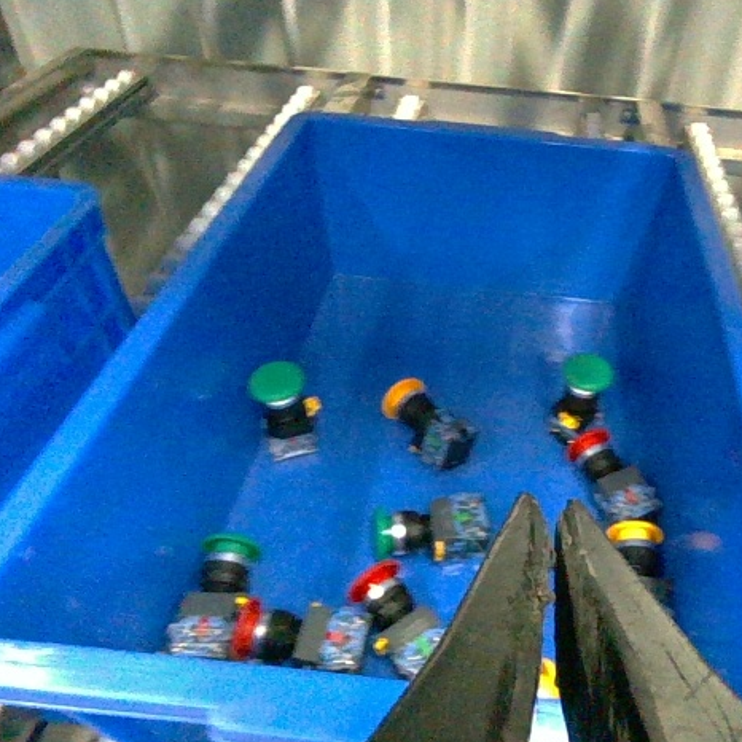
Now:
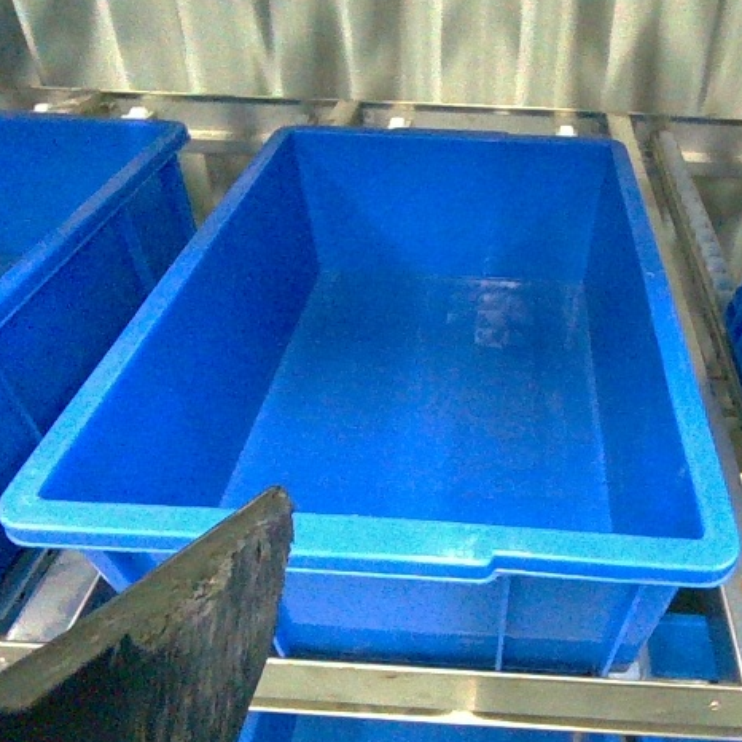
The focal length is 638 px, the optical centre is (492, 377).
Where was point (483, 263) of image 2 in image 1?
[517, 273]
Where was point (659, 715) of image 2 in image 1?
out of view
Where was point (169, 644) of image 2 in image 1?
on the gripper
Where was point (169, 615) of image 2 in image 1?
on the gripper
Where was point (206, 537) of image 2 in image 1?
on the gripper
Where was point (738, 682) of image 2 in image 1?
out of view
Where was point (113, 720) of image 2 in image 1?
on the gripper
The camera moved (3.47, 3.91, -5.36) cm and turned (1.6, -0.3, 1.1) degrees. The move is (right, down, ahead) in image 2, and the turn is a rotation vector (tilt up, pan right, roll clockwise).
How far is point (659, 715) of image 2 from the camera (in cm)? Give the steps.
In image 1: out of view, so can't triangulate
Depth by eye ≈ 37.9 cm
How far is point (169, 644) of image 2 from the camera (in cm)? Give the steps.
In image 1: it moves with the camera, so can't triangulate
Depth by eye ≈ 7.1 cm
